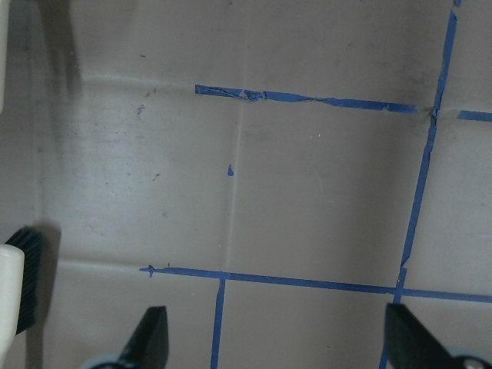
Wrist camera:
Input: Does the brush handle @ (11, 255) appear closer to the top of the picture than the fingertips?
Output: yes
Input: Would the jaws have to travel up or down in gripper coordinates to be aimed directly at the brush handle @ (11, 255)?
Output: down
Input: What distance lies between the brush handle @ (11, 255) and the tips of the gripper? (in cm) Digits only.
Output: 39.4
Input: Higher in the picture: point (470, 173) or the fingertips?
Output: point (470, 173)
